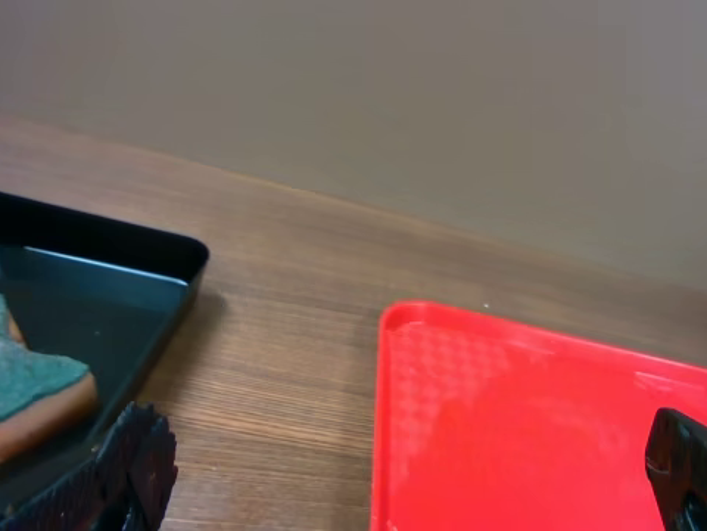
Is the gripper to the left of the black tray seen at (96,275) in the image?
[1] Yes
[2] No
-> 2
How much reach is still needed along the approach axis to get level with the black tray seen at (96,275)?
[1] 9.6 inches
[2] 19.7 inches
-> 1
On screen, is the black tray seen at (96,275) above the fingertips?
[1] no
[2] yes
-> 2
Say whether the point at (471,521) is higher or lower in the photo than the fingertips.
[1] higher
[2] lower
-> 2
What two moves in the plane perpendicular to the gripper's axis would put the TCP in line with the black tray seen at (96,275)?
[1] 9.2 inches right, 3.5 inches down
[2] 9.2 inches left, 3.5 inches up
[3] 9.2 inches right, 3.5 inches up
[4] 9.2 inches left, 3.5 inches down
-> 4
